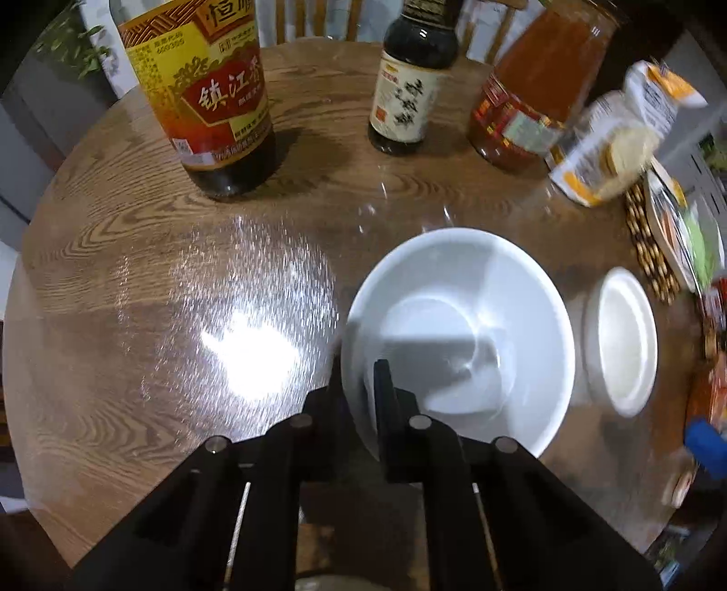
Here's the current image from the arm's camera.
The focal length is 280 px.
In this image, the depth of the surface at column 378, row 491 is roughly 12.5 cm.
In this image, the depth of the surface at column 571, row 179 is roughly 18.5 cm.
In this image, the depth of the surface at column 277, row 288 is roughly 14.9 cm.
